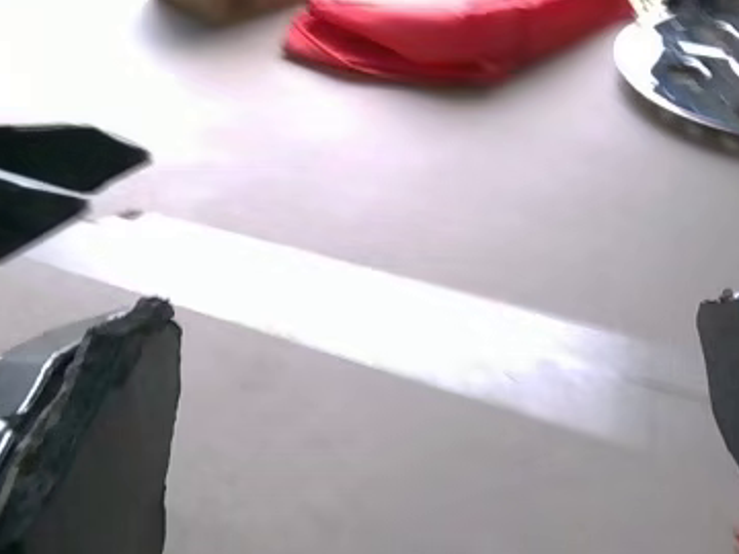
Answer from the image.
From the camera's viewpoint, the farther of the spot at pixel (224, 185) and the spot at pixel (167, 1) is the spot at pixel (167, 1).
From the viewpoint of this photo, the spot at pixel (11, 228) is 9.7 inches away.
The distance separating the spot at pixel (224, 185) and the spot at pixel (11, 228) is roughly 7.6 inches.
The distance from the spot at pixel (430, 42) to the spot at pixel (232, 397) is 12.0 inches.
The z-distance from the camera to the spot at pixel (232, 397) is 12.6 inches.
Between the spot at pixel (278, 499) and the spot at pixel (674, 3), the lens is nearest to the spot at pixel (278, 499).
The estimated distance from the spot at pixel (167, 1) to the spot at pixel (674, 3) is 16.3 inches.
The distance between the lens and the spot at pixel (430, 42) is 20.8 inches.
